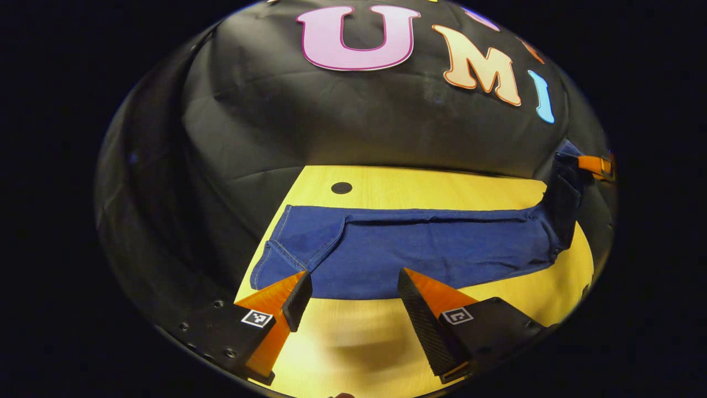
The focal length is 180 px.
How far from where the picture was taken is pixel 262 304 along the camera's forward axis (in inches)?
3.02

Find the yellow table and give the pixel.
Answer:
[420, 179]
